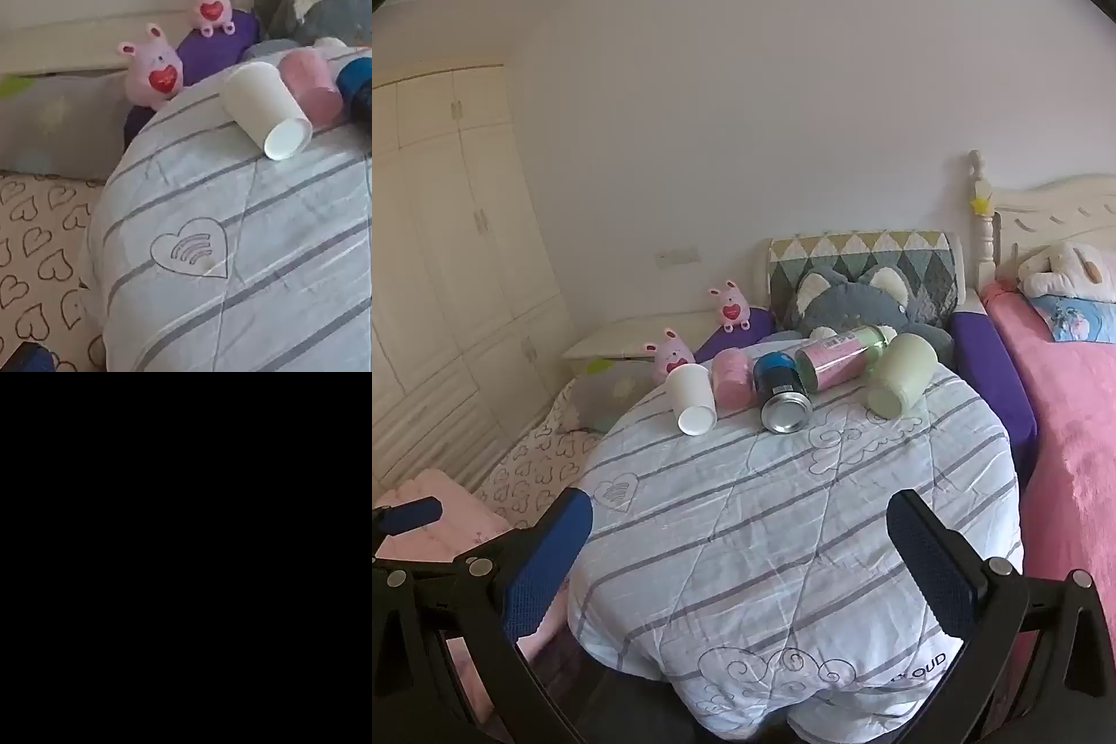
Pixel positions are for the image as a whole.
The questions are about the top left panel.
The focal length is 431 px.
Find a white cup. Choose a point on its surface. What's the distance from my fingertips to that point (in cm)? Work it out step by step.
Where the fingertips would meet: pixel (229, 334), depth ≈ 13.1 cm
White cup: pixel (267, 109), depth ≈ 39.8 cm
Ahead = object depth - fingertip depth = 39.8 - 13.1 = 26.7 cm
Right of the fingertips ≈ 3.6 cm
Down from the fingertips ≈ -14.2 cm
Straight-line distance = sqrt(ahead^2 + right^2 + down^2) = sqrt(26.7^2 + 3.6^2 + (-14.2)^2) = 30.5 cm
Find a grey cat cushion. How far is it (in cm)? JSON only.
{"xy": [361, 12], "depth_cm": 92.9}
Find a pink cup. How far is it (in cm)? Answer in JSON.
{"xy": [310, 86], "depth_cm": 42.4}
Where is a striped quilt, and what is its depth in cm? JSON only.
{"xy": [344, 266], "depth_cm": 32.7}
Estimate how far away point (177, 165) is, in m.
0.427
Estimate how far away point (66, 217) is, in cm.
101.2
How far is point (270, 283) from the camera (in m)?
0.322
